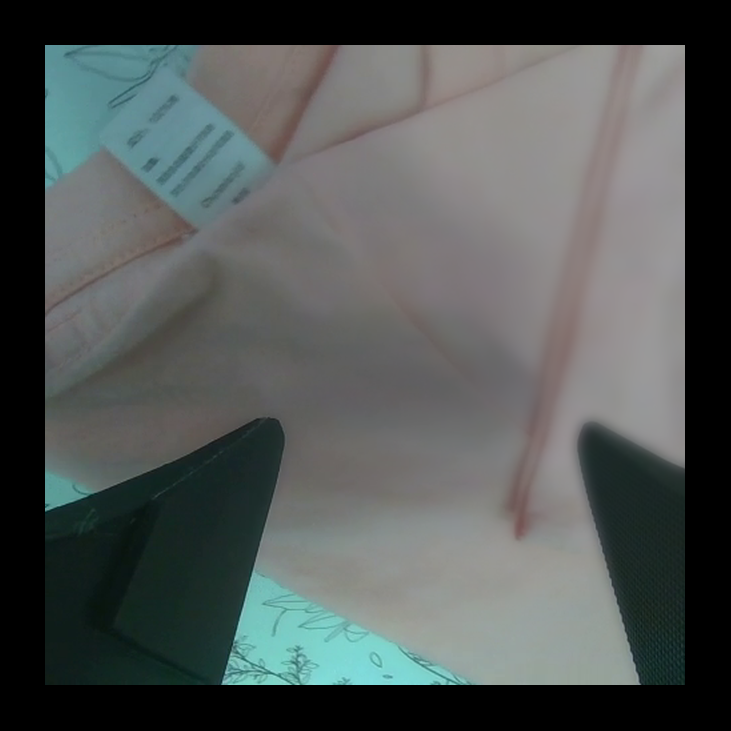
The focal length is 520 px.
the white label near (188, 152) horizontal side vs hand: Left.
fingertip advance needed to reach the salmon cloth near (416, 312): 0.033 meters.
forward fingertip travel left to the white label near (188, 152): 0.041 meters.
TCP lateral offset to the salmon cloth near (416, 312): 0.003 meters left.
